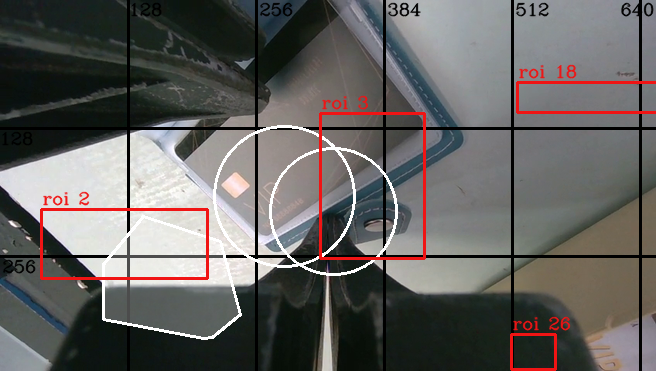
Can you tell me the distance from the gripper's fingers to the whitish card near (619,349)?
12.9 cm
